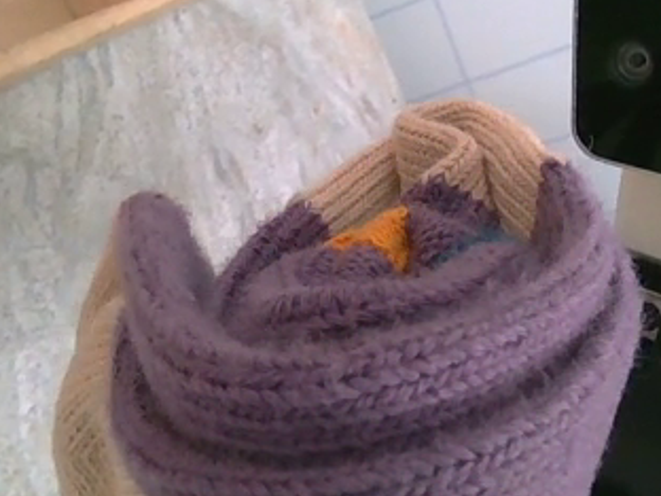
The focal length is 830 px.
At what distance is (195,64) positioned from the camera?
36.4cm

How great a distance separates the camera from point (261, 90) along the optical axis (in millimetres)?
407

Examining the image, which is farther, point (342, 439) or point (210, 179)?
point (210, 179)

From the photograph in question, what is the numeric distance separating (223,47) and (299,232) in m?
0.321

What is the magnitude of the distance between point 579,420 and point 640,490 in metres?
0.115

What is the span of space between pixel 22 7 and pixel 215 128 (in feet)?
0.343

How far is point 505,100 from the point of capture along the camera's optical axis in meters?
0.604

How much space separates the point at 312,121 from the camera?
1.458 ft

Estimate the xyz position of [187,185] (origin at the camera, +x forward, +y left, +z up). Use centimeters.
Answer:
(33.8, 5.7, 2.5)

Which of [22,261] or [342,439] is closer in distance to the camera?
[342,439]

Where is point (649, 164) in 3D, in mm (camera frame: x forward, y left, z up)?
(152, -59, 16)

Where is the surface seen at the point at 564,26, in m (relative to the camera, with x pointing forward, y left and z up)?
(0.568, -0.163, 0.153)

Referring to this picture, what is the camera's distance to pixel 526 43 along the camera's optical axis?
58.1 centimetres

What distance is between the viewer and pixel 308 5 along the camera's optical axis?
18.72 inches

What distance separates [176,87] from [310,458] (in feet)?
1.016

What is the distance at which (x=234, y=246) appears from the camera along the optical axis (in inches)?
13.96

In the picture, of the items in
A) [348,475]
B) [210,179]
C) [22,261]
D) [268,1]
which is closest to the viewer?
[348,475]

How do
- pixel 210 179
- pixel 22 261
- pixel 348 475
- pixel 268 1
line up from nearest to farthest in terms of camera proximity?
pixel 348 475
pixel 22 261
pixel 210 179
pixel 268 1

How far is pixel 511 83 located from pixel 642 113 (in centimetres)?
46.5

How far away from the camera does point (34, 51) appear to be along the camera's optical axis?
0.702 feet

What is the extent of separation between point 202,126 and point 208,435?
30.9 centimetres

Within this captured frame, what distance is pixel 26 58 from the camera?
211 millimetres
